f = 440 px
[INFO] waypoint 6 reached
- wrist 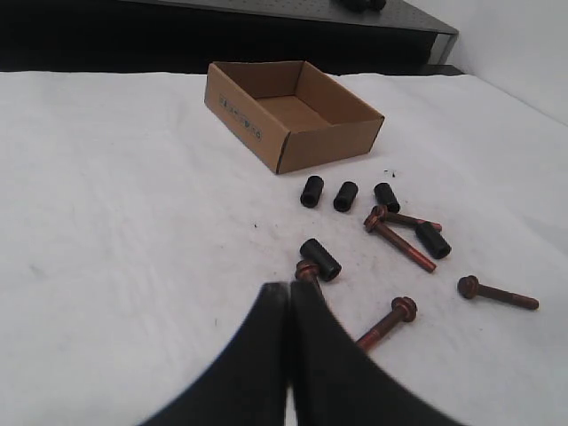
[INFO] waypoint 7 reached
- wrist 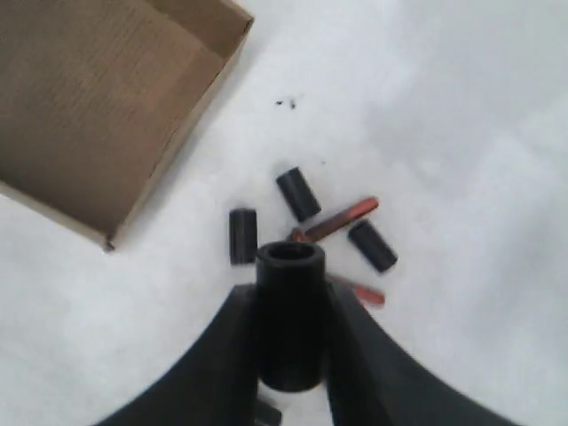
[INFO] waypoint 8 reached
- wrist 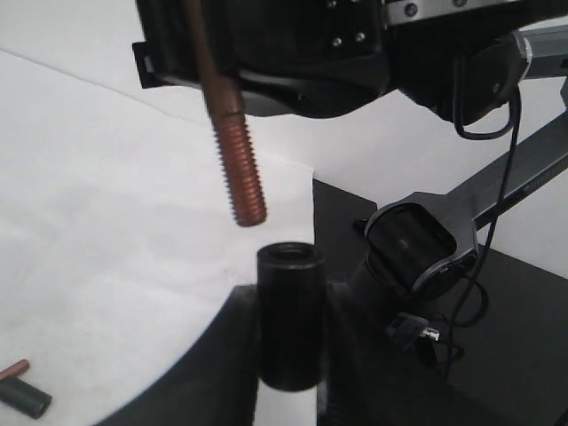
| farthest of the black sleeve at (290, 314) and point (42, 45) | point (42, 45) |
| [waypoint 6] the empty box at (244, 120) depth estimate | 46.2 cm |
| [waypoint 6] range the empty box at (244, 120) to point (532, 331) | 32.4 cm |
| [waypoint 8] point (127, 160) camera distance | 59.7 cm |
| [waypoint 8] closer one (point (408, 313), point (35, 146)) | point (408, 313) |
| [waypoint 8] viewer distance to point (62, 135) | 58.4 cm |
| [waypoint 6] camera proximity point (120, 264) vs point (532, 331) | point (120, 264) |
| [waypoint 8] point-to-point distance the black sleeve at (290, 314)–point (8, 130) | 57.5 cm |
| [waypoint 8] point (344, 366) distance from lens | 8.4 cm |
